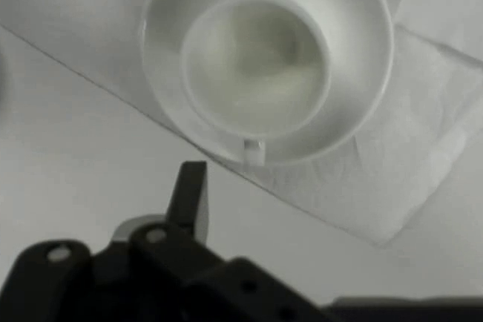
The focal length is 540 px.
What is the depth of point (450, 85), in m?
0.271
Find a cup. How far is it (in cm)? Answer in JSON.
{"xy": [254, 52], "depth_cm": 27.2}
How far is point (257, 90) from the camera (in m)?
0.277
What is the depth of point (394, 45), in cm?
25.3
